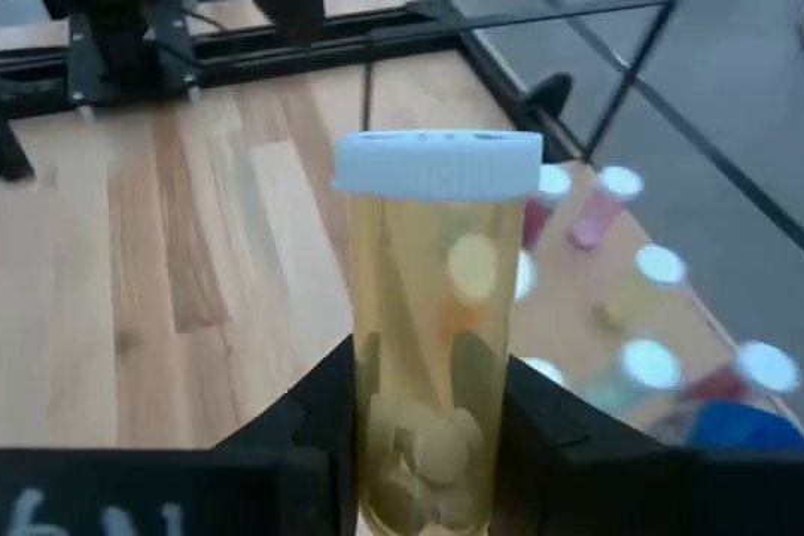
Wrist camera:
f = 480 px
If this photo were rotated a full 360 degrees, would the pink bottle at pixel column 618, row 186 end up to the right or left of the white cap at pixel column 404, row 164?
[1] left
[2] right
[2]
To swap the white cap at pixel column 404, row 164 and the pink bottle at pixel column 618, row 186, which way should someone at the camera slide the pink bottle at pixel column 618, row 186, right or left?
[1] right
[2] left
[2]
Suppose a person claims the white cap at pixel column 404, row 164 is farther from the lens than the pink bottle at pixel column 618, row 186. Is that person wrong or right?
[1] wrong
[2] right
[1]
